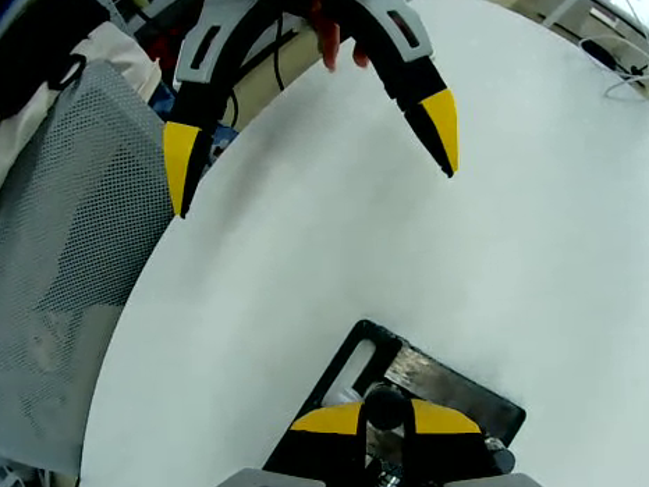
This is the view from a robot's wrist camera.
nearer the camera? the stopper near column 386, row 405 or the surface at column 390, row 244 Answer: The stopper near column 386, row 405.
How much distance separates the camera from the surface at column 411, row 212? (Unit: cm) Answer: ~20.7 cm.
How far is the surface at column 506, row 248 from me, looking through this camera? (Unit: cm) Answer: ~18.6 cm.
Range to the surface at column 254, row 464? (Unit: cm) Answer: ~16.8 cm.
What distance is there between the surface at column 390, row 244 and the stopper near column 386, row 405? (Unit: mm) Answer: ~117 mm.
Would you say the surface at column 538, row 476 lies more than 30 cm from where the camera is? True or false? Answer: False.
